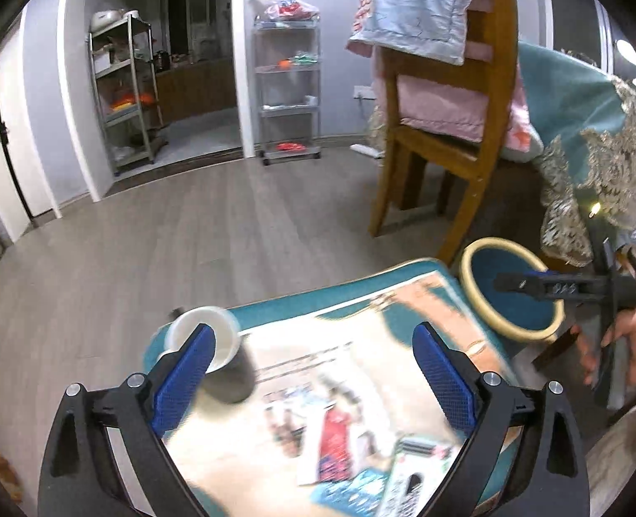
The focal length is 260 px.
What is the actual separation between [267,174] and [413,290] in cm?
108.7

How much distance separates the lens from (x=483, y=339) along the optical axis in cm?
33.8

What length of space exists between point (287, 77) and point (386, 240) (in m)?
1.111

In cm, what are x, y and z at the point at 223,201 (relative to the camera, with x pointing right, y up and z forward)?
(-42.8, 26.0, 109.3)

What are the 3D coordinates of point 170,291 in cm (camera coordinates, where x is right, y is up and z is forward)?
(-46.5, -10.4, 70.7)

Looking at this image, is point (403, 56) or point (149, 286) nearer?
point (403, 56)

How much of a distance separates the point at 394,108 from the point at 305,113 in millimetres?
920

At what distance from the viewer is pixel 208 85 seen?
2.403 metres

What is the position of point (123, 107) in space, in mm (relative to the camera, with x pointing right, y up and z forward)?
(-1429, 1120, 1224)

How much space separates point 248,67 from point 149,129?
1351 millimetres

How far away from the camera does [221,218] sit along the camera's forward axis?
0.992m

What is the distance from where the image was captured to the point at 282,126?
1403 mm

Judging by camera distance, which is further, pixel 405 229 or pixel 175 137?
pixel 175 137

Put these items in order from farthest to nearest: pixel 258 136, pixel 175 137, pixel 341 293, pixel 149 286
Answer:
pixel 175 137, pixel 258 136, pixel 149 286, pixel 341 293

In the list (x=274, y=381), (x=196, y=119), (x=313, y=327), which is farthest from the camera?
(x=196, y=119)

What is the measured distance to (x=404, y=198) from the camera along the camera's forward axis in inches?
39.30

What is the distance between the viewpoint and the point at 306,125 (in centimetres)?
143.1

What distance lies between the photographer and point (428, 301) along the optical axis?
0.400 meters

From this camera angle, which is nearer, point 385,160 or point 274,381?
point 274,381

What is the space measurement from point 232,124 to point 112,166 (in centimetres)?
125.7

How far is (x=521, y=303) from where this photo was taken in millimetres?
471

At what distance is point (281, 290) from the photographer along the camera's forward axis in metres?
0.726

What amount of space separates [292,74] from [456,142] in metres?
1.155
